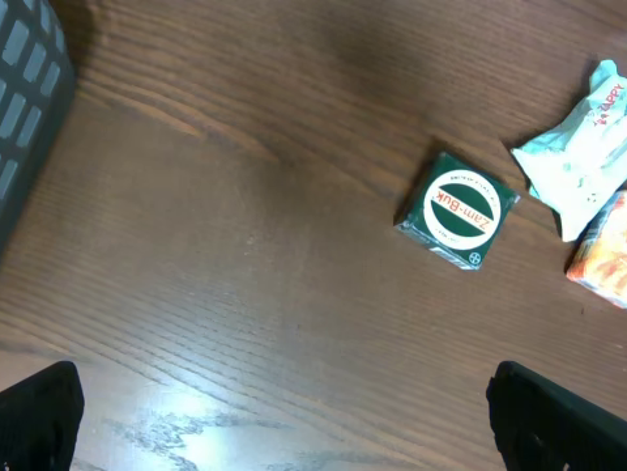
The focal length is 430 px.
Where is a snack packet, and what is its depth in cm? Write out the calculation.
Pixel: (579, 161)
Edge pixels: (563, 120), (623, 181)
Size in pixels = √((623 - 563)² + (181 - 120)²) = 86 px
Real size ≈ 5.9 cm
Depth = focal length × real size / size in pixels = 430 × 5.9 / 86 = 29.5 cm
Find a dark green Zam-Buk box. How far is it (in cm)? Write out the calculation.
Pixel: (463, 203)
Edge pixels: (418, 189), (496, 235)
Size in pixels = √((496 - 418)² + (235 - 189)²) = 91 px
Real size ≈ 6.4 cm
Depth = focal length × real size / size in pixels = 430 × 6.4 / 91 = 30.2 cm
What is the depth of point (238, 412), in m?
0.307
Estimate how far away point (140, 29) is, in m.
0.326
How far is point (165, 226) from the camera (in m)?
0.315
